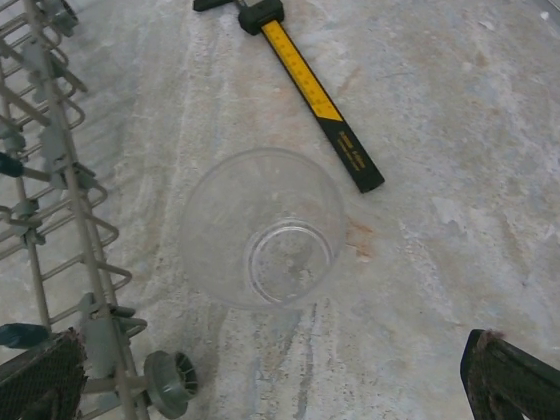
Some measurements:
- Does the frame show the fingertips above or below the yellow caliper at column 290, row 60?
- Below.
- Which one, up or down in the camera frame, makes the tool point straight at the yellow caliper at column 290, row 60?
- Up.
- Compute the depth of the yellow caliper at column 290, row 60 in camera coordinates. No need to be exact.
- 0.29 m.
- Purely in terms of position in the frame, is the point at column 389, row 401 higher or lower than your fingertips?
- Lower.
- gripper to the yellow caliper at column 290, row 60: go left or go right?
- Right.
